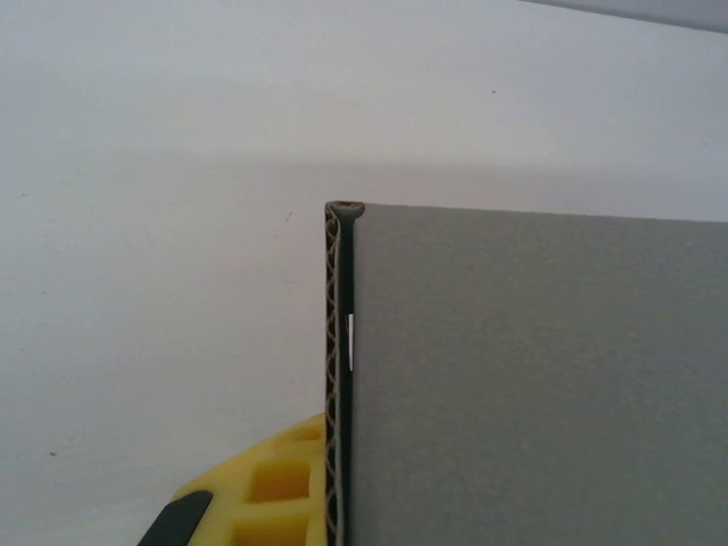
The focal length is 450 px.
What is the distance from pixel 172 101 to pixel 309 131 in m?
0.074

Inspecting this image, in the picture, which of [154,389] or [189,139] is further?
[189,139]

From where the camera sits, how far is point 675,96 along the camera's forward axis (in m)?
0.375

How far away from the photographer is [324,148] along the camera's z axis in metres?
0.248

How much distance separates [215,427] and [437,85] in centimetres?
24.8

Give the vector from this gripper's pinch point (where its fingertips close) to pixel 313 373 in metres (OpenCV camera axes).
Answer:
(-0.022, 0.009, 0.099)

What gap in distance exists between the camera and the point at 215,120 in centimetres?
23.7

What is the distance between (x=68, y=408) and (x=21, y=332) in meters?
0.036

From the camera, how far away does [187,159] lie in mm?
222

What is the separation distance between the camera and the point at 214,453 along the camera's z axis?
0.168 metres

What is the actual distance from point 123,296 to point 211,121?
4.17 inches

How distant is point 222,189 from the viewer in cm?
22.0

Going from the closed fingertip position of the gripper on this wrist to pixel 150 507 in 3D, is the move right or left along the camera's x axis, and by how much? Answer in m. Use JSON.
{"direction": "left", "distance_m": 0.076}

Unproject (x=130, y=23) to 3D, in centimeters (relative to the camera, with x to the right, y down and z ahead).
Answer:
(-13.1, -14.3, 25.3)

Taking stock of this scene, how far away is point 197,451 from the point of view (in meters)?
0.167

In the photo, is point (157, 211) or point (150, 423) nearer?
point (150, 423)

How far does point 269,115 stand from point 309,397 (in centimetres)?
15.6

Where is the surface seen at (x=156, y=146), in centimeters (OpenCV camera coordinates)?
(-10.1, -6.3, 22.1)

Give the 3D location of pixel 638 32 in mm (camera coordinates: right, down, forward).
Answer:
(260, -224, 411)

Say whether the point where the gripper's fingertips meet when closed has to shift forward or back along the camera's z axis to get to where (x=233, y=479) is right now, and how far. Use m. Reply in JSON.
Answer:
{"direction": "back", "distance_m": 0.027}

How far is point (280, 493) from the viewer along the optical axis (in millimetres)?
73

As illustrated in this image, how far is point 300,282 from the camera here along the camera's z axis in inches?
8.21

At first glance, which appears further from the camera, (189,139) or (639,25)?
(639,25)

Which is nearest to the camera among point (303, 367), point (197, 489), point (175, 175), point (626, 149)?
point (197, 489)

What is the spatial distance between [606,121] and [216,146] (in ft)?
0.930

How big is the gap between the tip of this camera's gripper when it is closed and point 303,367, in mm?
102

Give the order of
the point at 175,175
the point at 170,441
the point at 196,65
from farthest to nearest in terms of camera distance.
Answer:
the point at 196,65, the point at 175,175, the point at 170,441
